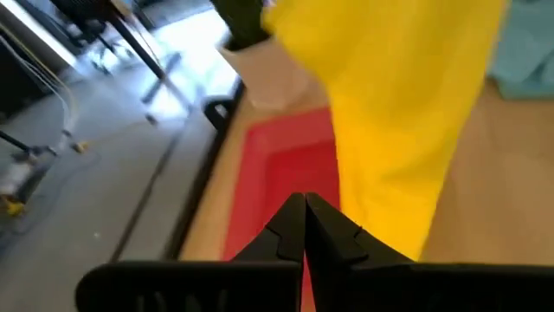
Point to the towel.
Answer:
(407, 103)

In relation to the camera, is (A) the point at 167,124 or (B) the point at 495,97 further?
(A) the point at 167,124

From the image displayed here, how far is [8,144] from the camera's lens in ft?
9.648

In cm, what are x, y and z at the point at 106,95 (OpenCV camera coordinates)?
(-193.5, -70.8, 312.0)

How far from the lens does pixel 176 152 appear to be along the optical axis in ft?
6.745

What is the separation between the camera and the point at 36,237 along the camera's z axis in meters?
2.079

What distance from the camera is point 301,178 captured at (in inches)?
17.05

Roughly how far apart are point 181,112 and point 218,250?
2.137 metres

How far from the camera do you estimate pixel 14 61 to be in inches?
131.32

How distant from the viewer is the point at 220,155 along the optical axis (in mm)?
538

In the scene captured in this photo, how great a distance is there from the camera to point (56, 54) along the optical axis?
3.837m

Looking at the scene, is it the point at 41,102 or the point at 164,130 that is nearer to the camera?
the point at 164,130

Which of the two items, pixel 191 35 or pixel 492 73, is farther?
pixel 191 35

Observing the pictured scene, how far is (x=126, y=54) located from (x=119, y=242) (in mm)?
2736

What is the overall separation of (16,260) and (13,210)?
0.623m

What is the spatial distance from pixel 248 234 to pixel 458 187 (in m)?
0.278

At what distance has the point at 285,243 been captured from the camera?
6.6 centimetres

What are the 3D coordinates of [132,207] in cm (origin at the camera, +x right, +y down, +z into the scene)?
(-98.7, 32.7, 188.0)
